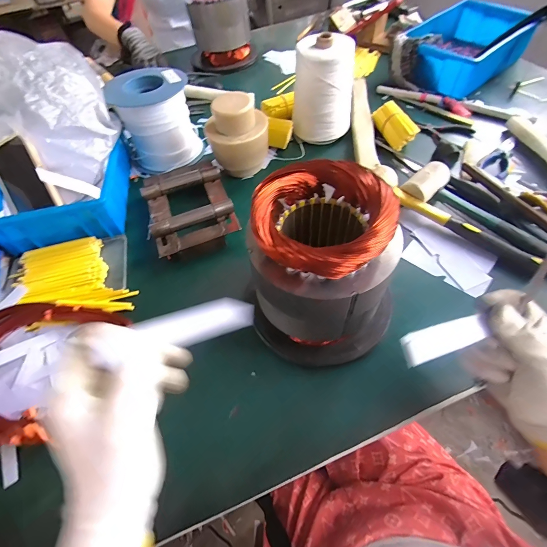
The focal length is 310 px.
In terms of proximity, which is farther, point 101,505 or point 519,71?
point 519,71

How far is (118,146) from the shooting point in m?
0.585

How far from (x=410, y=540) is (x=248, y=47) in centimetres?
111.9

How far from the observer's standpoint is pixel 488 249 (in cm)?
45.2

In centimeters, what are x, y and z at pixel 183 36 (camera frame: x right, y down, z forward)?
(-33.8, -88.3, 113.9)

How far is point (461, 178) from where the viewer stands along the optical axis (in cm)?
53.7

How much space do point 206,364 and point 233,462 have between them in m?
0.112

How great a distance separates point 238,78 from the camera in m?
0.952

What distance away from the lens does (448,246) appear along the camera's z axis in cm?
47.6

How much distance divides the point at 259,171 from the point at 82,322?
0.406 m

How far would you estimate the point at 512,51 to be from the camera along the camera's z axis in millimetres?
694

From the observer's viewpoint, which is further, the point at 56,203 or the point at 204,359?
the point at 56,203

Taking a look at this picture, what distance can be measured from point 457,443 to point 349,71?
1136mm

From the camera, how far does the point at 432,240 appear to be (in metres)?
0.485

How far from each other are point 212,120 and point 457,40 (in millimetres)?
813

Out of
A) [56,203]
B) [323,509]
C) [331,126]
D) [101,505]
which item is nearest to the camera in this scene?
[101,505]

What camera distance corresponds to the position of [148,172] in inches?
25.17

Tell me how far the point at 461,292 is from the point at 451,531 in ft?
0.970

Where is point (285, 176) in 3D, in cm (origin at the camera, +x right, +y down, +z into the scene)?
(1.2, -9.8, 31.0)

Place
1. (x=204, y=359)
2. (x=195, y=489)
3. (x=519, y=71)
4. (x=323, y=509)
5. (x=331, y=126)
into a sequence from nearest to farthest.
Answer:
(x=195, y=489) < (x=204, y=359) < (x=323, y=509) < (x=331, y=126) < (x=519, y=71)

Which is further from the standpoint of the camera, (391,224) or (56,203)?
(56,203)

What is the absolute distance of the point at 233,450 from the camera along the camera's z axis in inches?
13.41

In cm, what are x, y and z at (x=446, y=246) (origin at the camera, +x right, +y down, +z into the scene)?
(27.0, -4.2, 47.6)
